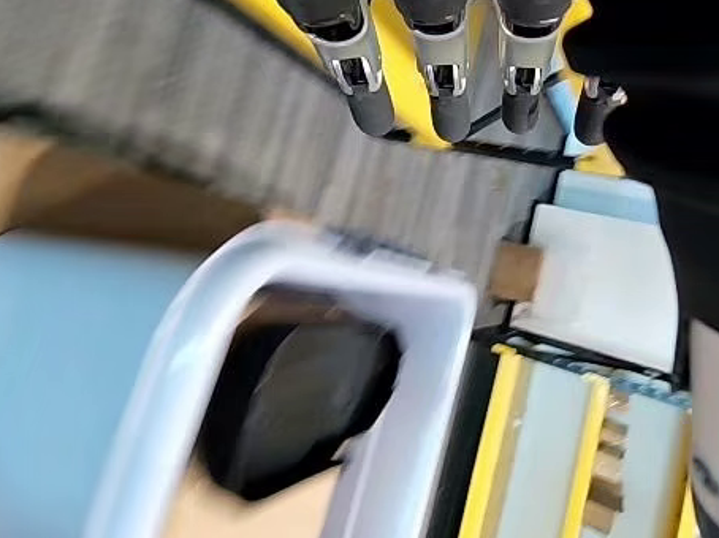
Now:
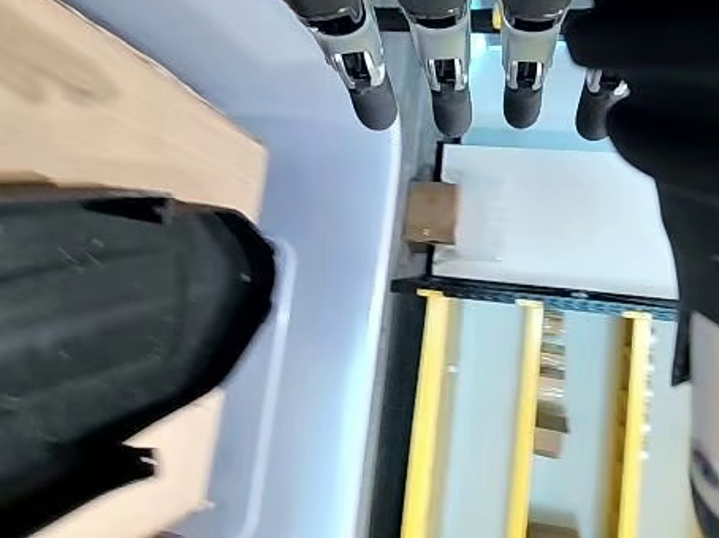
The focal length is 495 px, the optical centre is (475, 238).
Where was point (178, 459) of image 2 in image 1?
[305, 534]
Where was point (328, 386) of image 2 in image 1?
[396, 490]
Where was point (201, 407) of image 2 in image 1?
[320, 503]
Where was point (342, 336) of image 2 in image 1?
[409, 457]
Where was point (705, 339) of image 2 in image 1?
on the gripper
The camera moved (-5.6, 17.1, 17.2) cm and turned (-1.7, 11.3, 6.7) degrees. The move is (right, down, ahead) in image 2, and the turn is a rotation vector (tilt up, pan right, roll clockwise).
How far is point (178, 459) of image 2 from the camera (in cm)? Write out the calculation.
Same point in image 1: (305, 534)
Lens distortion: small
With the camera's turn undone = (305, 534) rotated by (1.7, -11.3, -6.7) degrees = (230, 563)
Disparity in y = 563 − 459 = 104 px
Pixels from centre = 563 − 238 = 325 px
Depth = (focal length × move down − pixels from centre × move ahead) / disparity = (495 × 17.1 − 325 × 17.2) / 104 = (8464.5 − 5590) / 104 = 2874.5 / 104 = 27.6 cm
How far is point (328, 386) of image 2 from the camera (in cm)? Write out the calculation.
Same point in image 1: (396, 490)
Lens distortion: small
With the camera's turn undone = (396, 490) rotated by (1.7, -11.3, -6.7) degrees = (324, 496)
Disparity in y = 496 − 386 = 110 px
Pixels from centre = 496 − 238 = 258 px
Depth = (focal length × move down − pixels from centre × move ahead) / disparity = (495 × 17.1 − 258 × 17.2) / 110 = (8464.5 − 4437.6) / 110 = 4026.9 / 110 = 36.6 cm
